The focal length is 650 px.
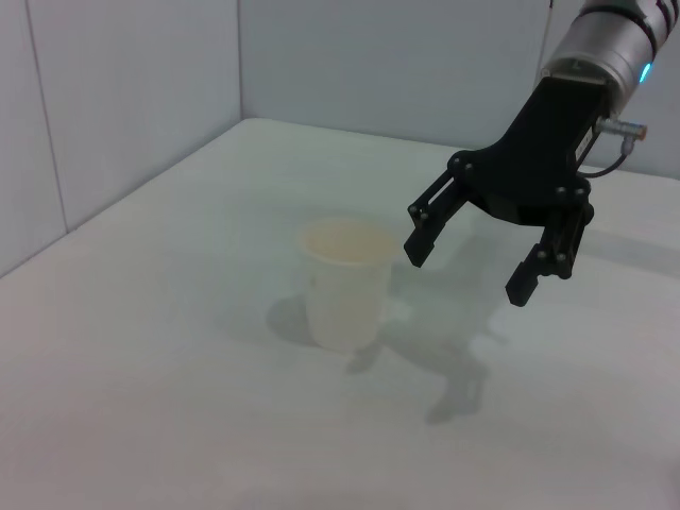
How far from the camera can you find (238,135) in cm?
86.3

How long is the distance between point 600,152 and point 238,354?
0.578 metres

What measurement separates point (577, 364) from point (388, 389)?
0.147 metres

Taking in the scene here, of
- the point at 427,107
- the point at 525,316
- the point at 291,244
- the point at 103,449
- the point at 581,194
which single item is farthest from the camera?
the point at 427,107

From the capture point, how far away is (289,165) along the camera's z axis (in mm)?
785

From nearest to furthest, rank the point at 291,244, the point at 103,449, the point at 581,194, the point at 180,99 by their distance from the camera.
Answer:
1. the point at 581,194
2. the point at 103,449
3. the point at 291,244
4. the point at 180,99

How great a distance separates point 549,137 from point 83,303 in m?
0.366

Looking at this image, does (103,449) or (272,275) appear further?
(272,275)

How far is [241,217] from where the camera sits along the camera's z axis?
0.660 metres

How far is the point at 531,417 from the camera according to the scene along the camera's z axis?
1.417ft

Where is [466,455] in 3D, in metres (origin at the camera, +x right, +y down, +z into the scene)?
(0.082, 0.121, 0.400)

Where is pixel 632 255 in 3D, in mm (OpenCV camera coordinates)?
(290, -2, 633)

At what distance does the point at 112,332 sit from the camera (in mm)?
485

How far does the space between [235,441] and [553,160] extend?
0.248 m

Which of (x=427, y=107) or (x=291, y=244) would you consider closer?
(x=291, y=244)

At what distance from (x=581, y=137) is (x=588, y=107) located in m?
0.021

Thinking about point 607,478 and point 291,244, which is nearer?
point 607,478

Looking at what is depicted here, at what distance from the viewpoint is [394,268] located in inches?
23.18

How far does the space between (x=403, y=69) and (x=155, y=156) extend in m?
0.334

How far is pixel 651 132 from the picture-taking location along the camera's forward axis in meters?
0.795

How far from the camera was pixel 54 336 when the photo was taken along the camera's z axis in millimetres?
477

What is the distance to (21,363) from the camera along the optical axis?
0.448 metres

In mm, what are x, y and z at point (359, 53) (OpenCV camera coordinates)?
(34, -265, 842)
